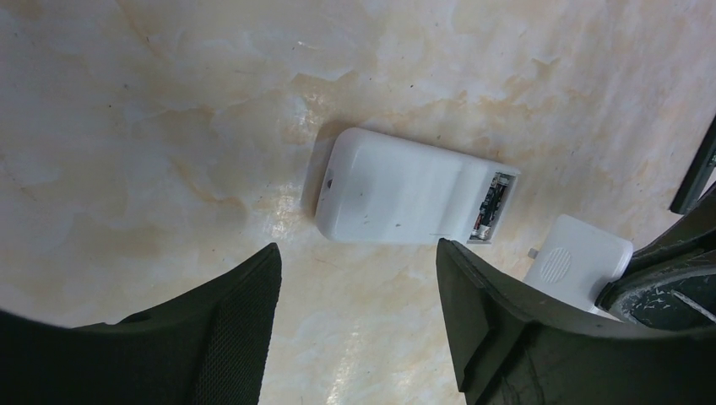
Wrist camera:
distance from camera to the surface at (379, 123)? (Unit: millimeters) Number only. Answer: 179
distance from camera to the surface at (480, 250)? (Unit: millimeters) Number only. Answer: 265
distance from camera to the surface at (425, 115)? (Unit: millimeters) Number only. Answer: 192
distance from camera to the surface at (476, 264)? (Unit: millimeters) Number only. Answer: 123
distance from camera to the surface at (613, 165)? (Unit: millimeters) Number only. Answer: 322
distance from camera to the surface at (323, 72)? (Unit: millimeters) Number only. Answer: 155
